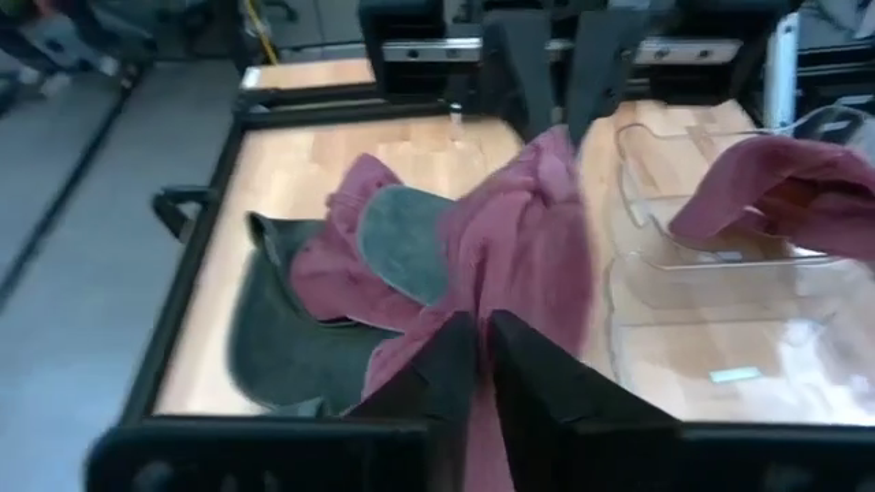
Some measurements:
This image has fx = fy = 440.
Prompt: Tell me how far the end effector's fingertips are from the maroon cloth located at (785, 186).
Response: 0.406 metres

